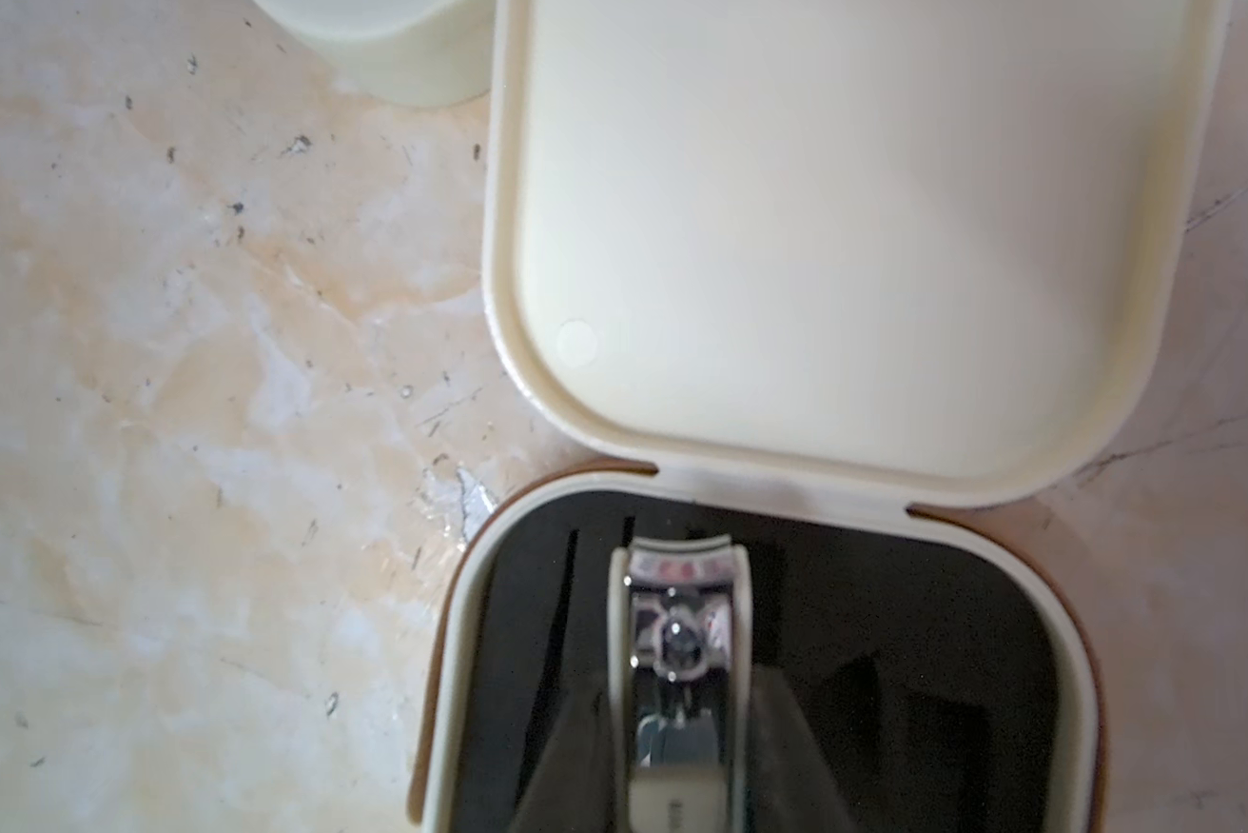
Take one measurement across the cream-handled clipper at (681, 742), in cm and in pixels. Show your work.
Actual size ≈ 1.7 cm
Edges: (613, 742), (743, 742)
Size in the image = 743 - 613 = 130 px
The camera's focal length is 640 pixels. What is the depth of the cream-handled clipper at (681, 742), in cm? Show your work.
Distance = focal length × actual size / size in the image = 640 × 1.7 / 130 = 8.4 cm
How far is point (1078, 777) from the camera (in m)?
0.116
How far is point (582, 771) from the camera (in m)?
0.079
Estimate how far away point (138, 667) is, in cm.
13.8
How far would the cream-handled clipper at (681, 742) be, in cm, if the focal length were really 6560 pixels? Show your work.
Distance = focal length × actual size / size in the image = 6560 × 1.7 / 130 = 85.8 cm
